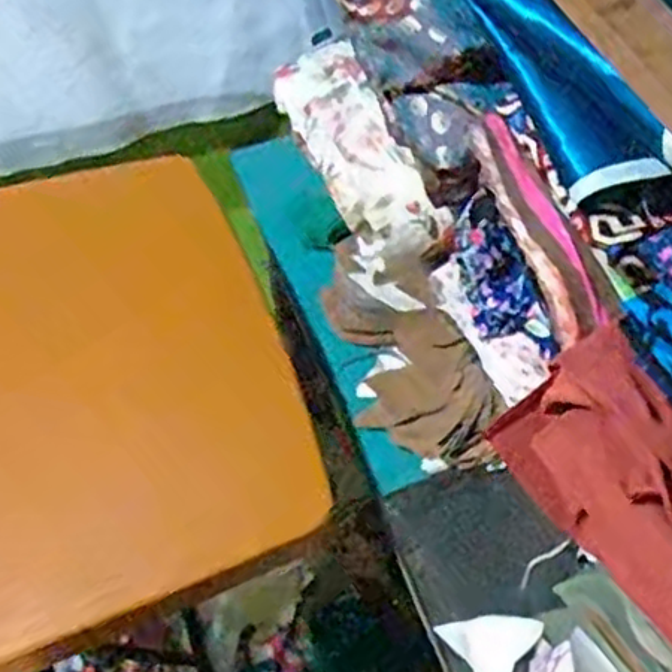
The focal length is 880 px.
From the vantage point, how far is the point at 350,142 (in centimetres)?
66.3

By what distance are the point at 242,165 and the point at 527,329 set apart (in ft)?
2.081

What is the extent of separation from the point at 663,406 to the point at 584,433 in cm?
4.6

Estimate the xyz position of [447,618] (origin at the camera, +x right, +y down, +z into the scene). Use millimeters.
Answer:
(94, 236, 734)

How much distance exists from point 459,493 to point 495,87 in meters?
0.387

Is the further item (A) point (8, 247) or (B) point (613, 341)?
(A) point (8, 247)

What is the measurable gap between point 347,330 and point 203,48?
0.389 m

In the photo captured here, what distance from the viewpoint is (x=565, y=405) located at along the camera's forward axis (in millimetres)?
469

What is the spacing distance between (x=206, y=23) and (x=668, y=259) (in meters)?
0.770

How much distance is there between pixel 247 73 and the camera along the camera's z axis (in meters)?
1.101

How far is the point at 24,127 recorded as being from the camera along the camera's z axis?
3.645 feet

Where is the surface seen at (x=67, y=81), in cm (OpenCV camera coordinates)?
(-30.0, -29.1, 106.2)

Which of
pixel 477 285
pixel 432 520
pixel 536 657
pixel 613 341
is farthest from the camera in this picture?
pixel 432 520

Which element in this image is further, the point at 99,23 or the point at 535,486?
the point at 99,23

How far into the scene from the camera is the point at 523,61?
1.739 ft

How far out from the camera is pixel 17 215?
38.38 inches

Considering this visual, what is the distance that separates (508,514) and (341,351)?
262 millimetres

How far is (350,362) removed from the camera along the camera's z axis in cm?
93.2

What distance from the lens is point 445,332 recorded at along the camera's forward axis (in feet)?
2.975

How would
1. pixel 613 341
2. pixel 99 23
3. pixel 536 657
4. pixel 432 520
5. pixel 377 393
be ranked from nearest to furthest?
pixel 613 341 < pixel 536 657 < pixel 432 520 < pixel 377 393 < pixel 99 23

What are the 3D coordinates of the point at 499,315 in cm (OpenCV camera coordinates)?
(11.3, -1.4, 59.6)

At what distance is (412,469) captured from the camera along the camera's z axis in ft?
2.736
